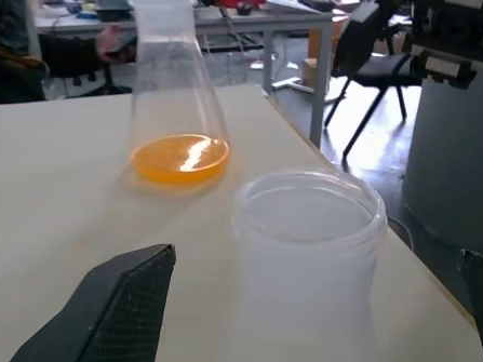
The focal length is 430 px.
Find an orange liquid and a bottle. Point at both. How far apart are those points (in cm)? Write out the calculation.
Orange liquid: at (195, 162), depth ≈ 37.8 cm
Bottle: at (165, 50), depth ≈ 31.9 cm
Gap in the image plane ≈ 7.5 cm
Depth gap = 37.8 - 31.9 = 5.9 cm
Total distance = sqrt(gap in the image plane^2 + depth gap^2) = sqrt(7.5^2 + 5.9^2) = 9.5 cm
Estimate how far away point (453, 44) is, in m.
0.26
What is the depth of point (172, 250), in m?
0.10
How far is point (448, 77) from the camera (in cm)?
26.5
